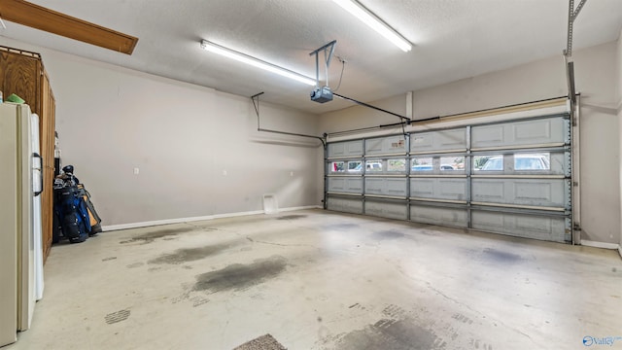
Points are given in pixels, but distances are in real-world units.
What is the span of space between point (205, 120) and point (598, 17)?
7.42 metres

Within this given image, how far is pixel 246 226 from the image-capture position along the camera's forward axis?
5.66 m

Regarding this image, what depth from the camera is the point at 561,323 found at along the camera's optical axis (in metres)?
1.97

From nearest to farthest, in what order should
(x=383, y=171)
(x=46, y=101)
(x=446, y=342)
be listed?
(x=446, y=342)
(x=46, y=101)
(x=383, y=171)

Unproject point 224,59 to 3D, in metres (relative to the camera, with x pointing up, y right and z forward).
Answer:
(2.25, -1.70, 4.86)

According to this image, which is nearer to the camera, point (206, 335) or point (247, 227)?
point (206, 335)

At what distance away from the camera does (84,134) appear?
4852mm

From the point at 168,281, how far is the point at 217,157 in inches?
175

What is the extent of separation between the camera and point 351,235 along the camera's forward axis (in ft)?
15.7

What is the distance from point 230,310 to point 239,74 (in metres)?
4.92

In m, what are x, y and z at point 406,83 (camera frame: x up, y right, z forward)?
(2.22, 2.31, 6.00)

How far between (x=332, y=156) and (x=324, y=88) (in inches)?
159

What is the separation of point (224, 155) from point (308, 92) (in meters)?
2.86

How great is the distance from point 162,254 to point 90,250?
119cm

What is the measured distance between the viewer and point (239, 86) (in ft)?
20.7

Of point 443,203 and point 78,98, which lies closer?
point 78,98

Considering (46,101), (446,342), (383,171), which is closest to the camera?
(446,342)

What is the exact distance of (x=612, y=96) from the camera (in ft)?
13.4

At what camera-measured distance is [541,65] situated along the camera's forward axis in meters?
4.74

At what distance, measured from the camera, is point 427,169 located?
6.25 metres

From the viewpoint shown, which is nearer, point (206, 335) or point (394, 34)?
point (206, 335)

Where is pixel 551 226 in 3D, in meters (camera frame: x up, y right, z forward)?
(-0.94, 4.41, 4.56)

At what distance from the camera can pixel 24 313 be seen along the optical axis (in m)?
1.79
